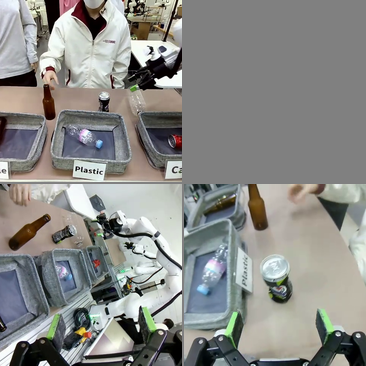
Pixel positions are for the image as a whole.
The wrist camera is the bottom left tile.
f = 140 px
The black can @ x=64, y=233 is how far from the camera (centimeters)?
65.1 cm
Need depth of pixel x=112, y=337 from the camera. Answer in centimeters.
106.4 cm
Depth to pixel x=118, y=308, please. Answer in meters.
0.936 m
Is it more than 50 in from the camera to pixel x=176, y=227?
yep
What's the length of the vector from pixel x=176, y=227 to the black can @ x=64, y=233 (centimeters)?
321.0 cm
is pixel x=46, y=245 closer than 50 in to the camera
yep
